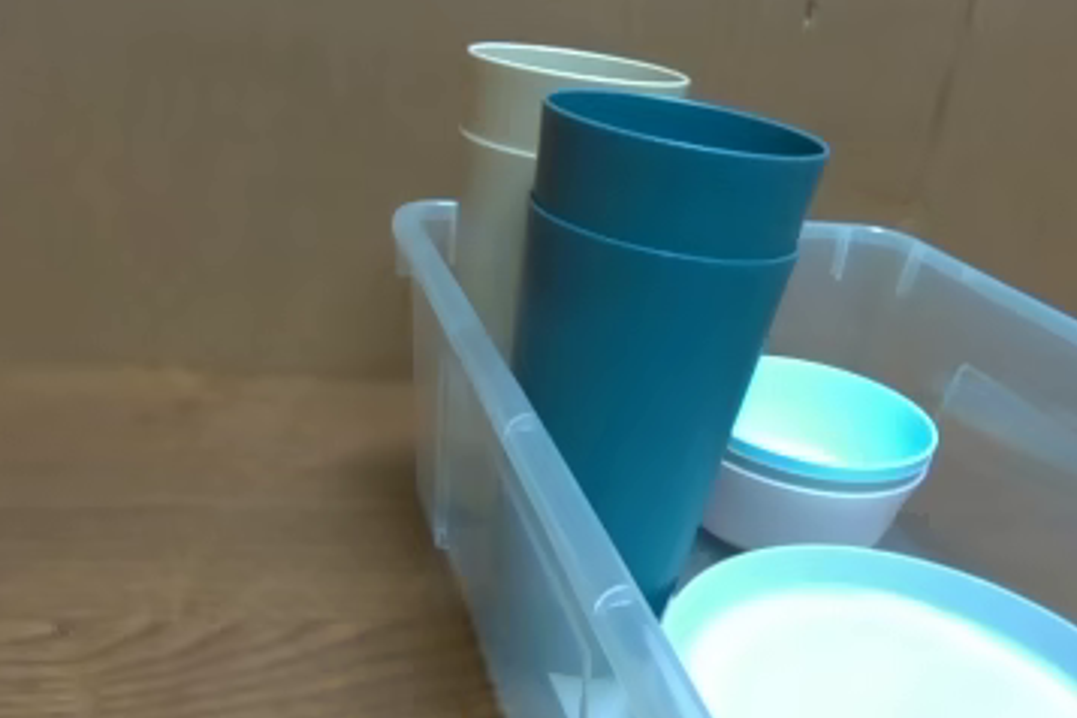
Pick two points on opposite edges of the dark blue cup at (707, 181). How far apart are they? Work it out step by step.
True span ≈ 7.9 cm
Edge pixels: (542, 149), (806, 201)
Span in pixels = sqrt((806 - 542)^2 + (201 - 149)^2) = 269 px
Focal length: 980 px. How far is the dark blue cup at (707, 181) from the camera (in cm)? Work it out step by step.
Distance = focal length * true span / span in pixels = 980 * 7.9 / 269 = 28.8 cm
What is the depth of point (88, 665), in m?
0.356
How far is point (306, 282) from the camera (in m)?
0.578
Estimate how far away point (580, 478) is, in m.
0.324
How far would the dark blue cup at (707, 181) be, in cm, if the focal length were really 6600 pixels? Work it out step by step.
Distance = focal length * true span / span in pixels = 6600 * 7.9 / 269 = 193.8 cm
